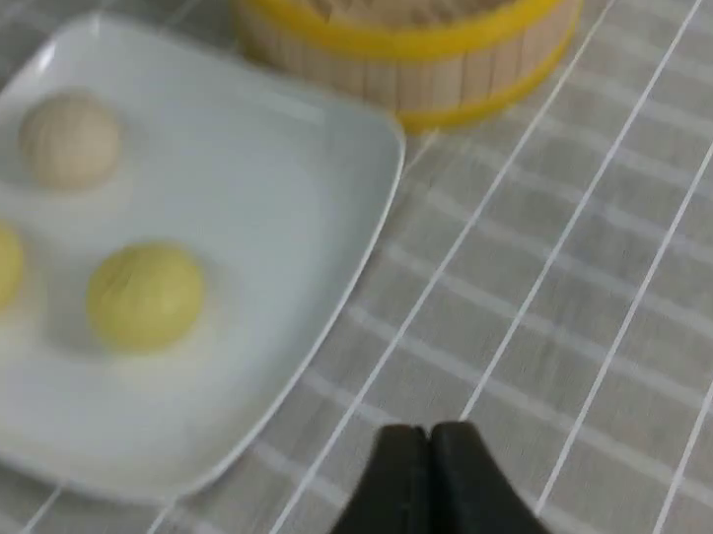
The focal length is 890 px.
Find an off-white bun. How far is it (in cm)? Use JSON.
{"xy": [69, 132], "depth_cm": 47.5}
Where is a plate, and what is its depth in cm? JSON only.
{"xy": [257, 174], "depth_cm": 50.2}
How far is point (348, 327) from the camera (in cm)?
45.4
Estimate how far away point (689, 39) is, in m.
0.57
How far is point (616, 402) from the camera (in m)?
0.43
